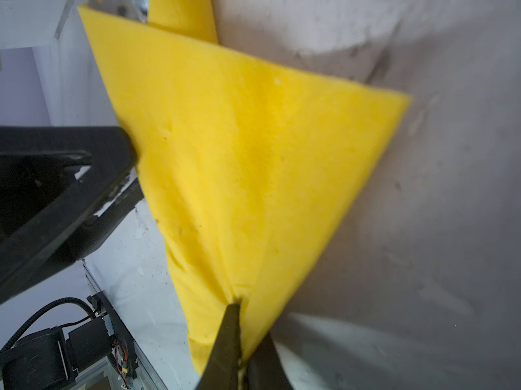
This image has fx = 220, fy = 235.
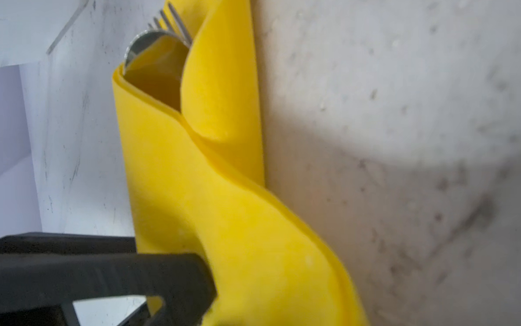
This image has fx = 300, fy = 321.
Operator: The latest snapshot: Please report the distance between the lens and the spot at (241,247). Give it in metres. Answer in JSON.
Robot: {"answer_m": 0.076}
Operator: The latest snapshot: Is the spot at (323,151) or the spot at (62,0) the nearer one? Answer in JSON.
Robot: {"answer": "spot at (323,151)"}
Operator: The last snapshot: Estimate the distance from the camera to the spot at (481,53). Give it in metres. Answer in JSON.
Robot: {"answer_m": 0.053}
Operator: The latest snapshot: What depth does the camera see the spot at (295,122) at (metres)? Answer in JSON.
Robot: {"answer_m": 0.080}
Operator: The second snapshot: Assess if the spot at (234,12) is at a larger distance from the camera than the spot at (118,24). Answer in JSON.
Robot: {"answer": false}
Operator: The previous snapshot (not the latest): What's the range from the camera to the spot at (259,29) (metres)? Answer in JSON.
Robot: {"answer_m": 0.064}
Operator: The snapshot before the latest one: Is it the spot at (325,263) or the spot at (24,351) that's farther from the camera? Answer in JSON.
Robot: {"answer": "spot at (24,351)"}
